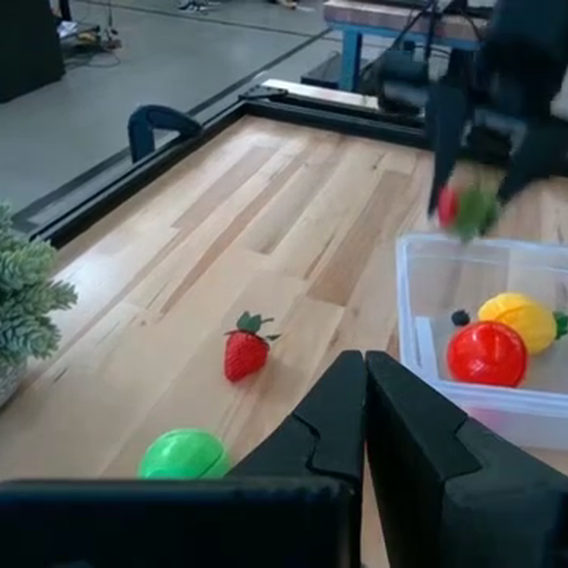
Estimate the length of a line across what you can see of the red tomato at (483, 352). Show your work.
Actual size ≈ 5.5 cm
Opposite edges: (447, 350), (527, 356)
Size in pixels = √((527 − 447)² + (356 − 350)²) = 80 px
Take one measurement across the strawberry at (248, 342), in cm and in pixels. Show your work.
Actual size ≈ 5.3 cm
Opposite edges: (230, 380), (261, 318)
Size in pixels = √((261 − 230)² + (380 − 318)²) = 69 px
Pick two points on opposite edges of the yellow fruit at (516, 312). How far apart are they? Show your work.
Actual size ≈ 5.5 cm
Opposite edges: (493, 297), (555, 339)
Size in pixels = √((555 − 493)² + (339 − 297)²) = 75 px
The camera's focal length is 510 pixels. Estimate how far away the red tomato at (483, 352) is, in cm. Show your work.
Depth = focal length × actual size ÷ size in pixels = 510 × 5.5 ÷ 80 = 35.1 cm
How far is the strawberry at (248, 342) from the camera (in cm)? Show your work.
Depth = focal length × actual size ÷ size in pixels = 510 × 5.3 ÷ 69 = 39.2 cm
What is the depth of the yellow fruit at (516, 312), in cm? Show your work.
Depth = focal length × actual size ÷ size in pixels = 510 × 5.5 ÷ 75 = 37.4 cm
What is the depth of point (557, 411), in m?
0.30
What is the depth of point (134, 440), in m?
0.32
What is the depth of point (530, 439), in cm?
33.4
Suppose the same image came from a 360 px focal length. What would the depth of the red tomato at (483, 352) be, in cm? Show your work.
Depth = focal length × actual size ÷ size in pixels = 360 × 5.5 ÷ 80 = 24.8 cm
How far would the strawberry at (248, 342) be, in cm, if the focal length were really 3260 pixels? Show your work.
Depth = focal length × actual size ÷ size in pixels = 3260 × 5.3 ÷ 69 = 250.4 cm
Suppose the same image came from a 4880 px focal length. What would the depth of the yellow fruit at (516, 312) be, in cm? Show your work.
Depth = focal length × actual size ÷ size in pixels = 4880 × 5.5 ÷ 75 = 357.9 cm
